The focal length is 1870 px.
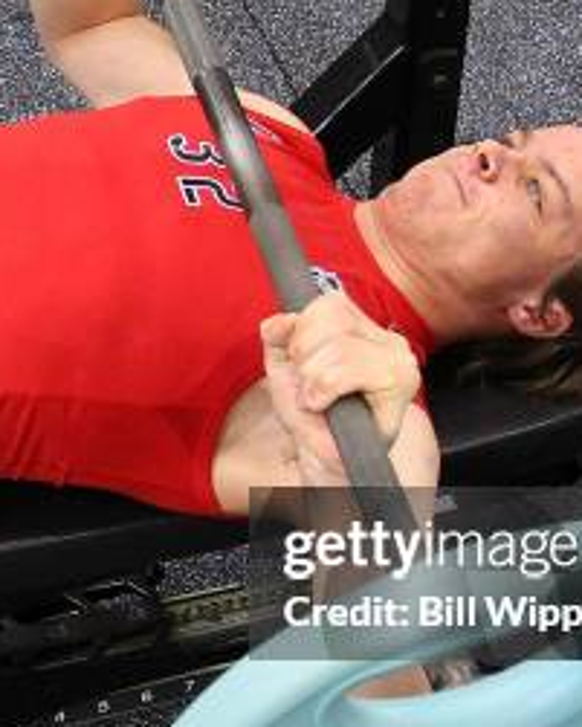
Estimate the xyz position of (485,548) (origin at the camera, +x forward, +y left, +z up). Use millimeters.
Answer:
(1185, -122, -116)

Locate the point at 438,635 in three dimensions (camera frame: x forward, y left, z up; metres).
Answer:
(1.10, -0.09, -0.16)

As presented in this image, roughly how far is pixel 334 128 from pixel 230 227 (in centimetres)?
62

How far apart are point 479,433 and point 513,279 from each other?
0.15m

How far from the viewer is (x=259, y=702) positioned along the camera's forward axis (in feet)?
3.54

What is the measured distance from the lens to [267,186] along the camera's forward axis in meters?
1.47

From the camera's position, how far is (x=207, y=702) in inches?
43.6

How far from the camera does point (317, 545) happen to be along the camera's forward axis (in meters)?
1.31

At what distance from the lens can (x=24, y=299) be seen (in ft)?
5.39

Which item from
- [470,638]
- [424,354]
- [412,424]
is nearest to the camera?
[470,638]

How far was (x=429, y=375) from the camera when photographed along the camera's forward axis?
6.15 ft

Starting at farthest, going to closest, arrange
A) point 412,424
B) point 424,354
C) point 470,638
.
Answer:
point 424,354 > point 412,424 > point 470,638

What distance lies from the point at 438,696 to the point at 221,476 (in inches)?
21.4

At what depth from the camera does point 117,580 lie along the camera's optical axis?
192cm

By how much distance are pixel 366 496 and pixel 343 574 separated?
65 mm

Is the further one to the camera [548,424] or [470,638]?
[548,424]

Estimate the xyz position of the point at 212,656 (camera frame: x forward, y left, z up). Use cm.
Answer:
(201, 8, -31)

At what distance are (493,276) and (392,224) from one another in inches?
4.7

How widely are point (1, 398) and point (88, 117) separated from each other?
317 millimetres

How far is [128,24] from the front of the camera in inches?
79.6

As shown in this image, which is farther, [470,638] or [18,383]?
[18,383]

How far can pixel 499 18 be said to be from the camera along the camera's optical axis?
2.98 meters
